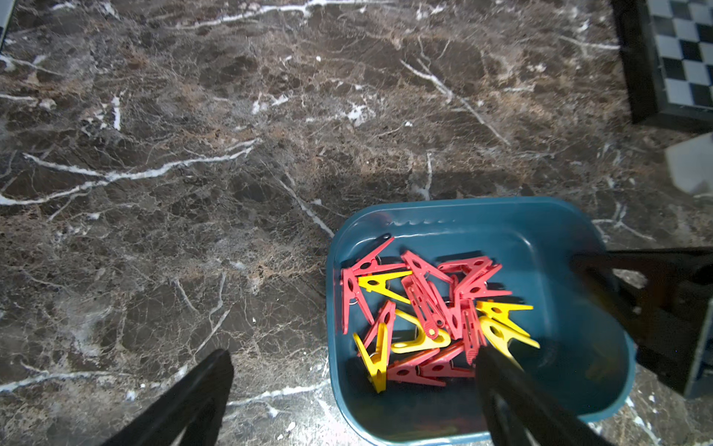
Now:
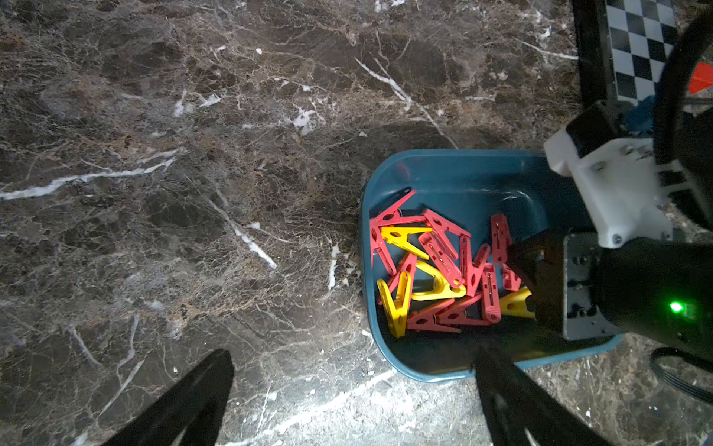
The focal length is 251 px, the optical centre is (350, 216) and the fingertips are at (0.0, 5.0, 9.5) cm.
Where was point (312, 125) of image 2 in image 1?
[364, 117]
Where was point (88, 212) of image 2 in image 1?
[188, 189]
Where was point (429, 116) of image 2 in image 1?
[469, 106]
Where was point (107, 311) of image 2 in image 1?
[202, 268]
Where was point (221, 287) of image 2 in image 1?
[290, 252]
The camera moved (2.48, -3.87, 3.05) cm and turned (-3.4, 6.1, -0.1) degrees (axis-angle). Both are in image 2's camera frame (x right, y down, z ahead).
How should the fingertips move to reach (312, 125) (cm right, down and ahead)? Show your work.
Same point in image 1: (364, 117)
Lens distortion: small, but non-square pixels can throw off triangulation
Estimated depth ≈ 26.2 cm
Right of the camera ≈ -3.9 cm
Down from the camera ≈ -8.9 cm
Offset = (right, down, depth) − fingertips = (-3.9, -8.9, 26.2) − (0.0, 5.0, 9.5) = (-3.9, -13.9, 16.7) cm
Would closing now pinch that exact spot? no
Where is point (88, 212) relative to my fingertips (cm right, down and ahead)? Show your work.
Same point in image 1: (188, 189)
Lens distortion: small
Corrected for the turn = (188, 189) rotated by (3.4, -6.1, 0.1) degrees = (146, 171)
Disparity in x = 146 − 88 = 58 px
Pixels from centre = 146 − 350 = -204 px
Depth = (focal length × move right − pixels from centre × move ahead) ÷ disparity = (251 × 2.48 − (-204) × 3.05) ÷ 58 = (622.48 − (-622.2)) ÷ 58 = 1244.68 ÷ 58 = 21.5 cm
Right of the camera ≈ -22.6 cm
Down from the camera ≈ -0.3 cm
Offset = (right, down, depth) − fingertips = (-22.6, -0.3, 21.5) − (0.0, 5.0, 9.5) = (-22.6, -5.3, 12.0) cm
Would closing now pinch that exact spot? no
